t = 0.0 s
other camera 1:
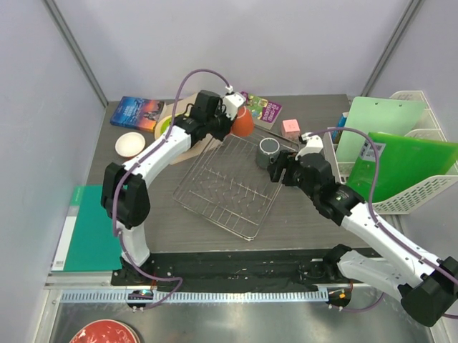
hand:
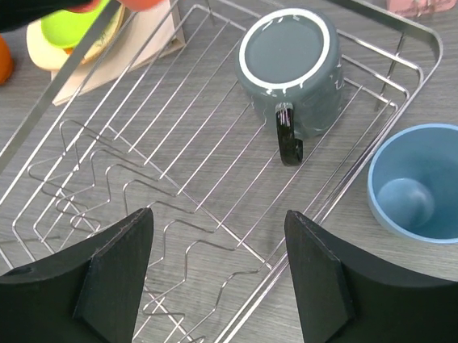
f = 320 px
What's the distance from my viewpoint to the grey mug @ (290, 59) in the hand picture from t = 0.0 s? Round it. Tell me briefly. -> Roughly 25 cm.
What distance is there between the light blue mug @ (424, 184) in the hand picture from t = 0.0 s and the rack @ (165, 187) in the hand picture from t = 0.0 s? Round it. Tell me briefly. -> 27 cm or so.
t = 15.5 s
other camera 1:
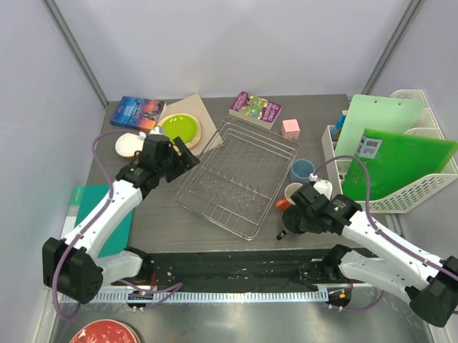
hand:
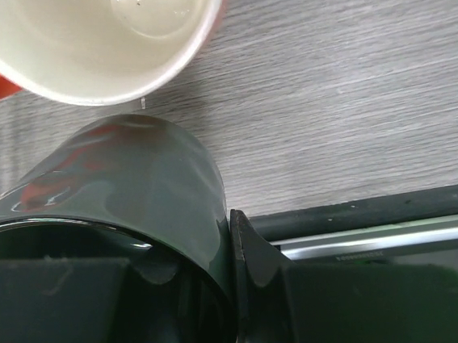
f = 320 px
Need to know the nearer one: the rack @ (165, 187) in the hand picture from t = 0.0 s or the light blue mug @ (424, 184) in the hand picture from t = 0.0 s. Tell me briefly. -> It looks like the light blue mug is nearer.
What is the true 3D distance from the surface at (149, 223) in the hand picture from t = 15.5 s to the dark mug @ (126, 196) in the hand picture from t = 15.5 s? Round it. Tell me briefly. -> It comes to 1 cm.
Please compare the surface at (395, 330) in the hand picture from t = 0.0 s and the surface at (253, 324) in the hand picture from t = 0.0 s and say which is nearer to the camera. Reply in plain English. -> The surface at (395, 330) in the hand picture from t = 0.0 s.
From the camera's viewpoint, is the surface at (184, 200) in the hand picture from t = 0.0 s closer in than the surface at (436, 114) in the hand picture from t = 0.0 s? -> No.
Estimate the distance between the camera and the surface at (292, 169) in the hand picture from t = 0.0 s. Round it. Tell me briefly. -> Somewhere near 34 cm.
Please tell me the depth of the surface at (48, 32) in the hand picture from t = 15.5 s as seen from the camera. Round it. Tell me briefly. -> About 11 cm.
